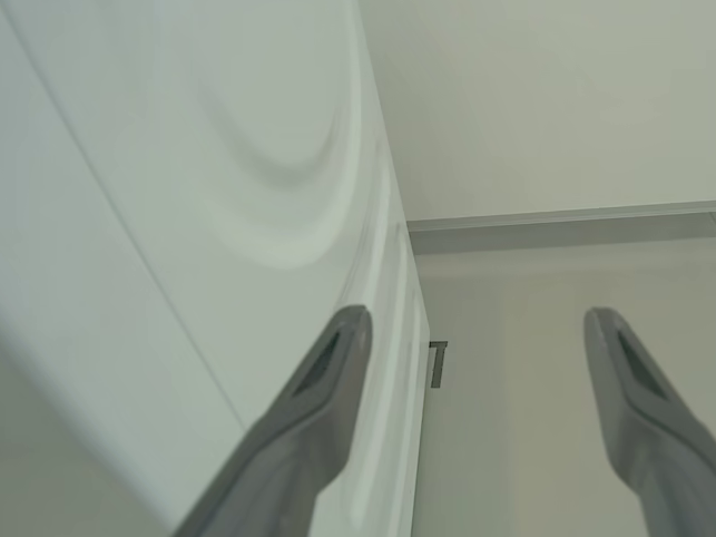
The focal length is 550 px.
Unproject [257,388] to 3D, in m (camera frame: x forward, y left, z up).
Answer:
(0.256, 0.047, -0.055)

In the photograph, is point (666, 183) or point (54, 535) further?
point (666, 183)

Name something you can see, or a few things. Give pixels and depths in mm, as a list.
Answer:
- wheeled white partition (612, 39): 654 mm

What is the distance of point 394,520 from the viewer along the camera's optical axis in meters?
0.461

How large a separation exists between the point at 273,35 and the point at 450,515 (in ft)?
1.537

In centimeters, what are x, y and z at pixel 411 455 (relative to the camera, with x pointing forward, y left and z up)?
(55.4, -5.2, -19.6)

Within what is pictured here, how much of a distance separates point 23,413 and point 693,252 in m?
0.877

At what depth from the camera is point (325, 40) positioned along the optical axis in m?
0.430

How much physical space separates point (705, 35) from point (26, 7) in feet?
2.396

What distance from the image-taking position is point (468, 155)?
0.776 m

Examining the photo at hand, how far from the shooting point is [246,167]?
27.7 centimetres

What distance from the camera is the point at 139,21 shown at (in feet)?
0.688

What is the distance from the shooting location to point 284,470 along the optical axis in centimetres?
7.3

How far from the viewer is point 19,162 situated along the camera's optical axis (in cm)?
15.4

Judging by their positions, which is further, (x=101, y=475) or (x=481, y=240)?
(x=481, y=240)

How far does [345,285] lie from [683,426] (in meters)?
0.342

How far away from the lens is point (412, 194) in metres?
0.827

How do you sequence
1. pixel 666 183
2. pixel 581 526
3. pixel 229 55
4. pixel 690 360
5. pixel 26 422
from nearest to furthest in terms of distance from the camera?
1. pixel 26 422
2. pixel 229 55
3. pixel 581 526
4. pixel 690 360
5. pixel 666 183
